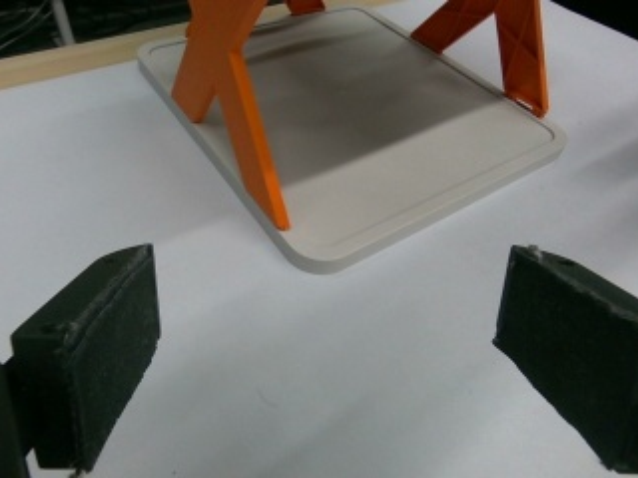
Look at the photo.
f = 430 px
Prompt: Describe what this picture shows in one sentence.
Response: Two dark gripper fingers reach over a white surface toward a grey board with rounded corners, on which crossed orange legs are standing.

Prompt: In this image, which is closer: the point at (262, 178) or the grey base plate at pixel (425, 128)? Format: JSON
Response: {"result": "point at (262, 178)"}

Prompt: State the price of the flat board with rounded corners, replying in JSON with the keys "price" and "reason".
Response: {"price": null, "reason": "The photo shows no price for the board, so I can't tell what it costs."}

Prompt: Say the depth of the point at (288, 100). Use centimetres. Format: JSON
Response: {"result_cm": 32.1}

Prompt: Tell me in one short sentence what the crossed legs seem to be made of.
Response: They seem to be made of plastic.

Prompt: I'd like to know how much farther the point at (475, 144) is than the point at (92, 387) from where the camera is. Use centimetres. Format: JSON
Response: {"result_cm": 24.6}

